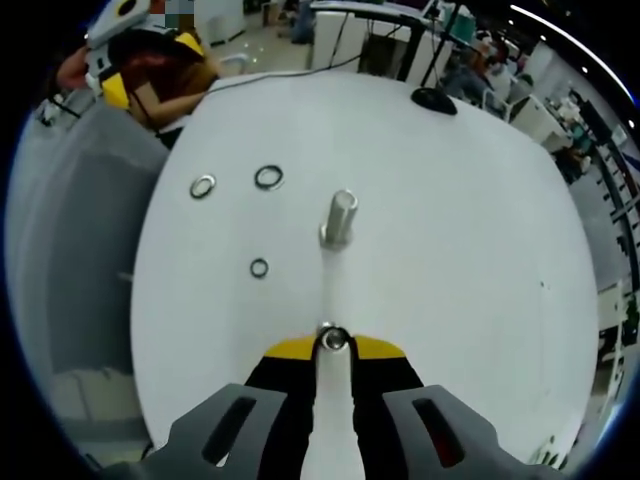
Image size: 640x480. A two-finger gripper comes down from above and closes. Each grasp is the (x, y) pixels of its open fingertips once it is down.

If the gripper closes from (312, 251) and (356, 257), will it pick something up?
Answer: No

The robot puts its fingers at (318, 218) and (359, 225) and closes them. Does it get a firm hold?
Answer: Yes

